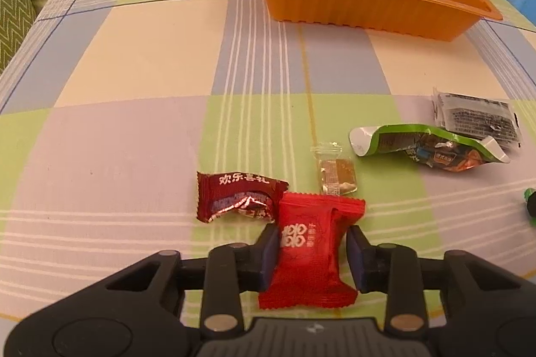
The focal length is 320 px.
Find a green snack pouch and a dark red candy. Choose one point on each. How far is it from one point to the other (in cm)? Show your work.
Green snack pouch: pixel (429, 149), depth ≈ 19.9 cm
Dark red candy: pixel (237, 203), depth ≈ 16.4 cm
Difference in the image plane ≈ 12.0 cm
Depth difference = 19.9 − 16.4 = 3.5 cm
Distance = √(difference in the image plane² + depth difference²) = √(12.0² + 3.5²) = 12.5 cm
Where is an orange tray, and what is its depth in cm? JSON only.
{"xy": [365, 9], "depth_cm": 28.8}
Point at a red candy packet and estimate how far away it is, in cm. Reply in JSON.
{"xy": [310, 251], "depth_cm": 13.9}
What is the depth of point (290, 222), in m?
0.148
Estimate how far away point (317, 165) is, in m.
0.207
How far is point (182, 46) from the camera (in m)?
0.264
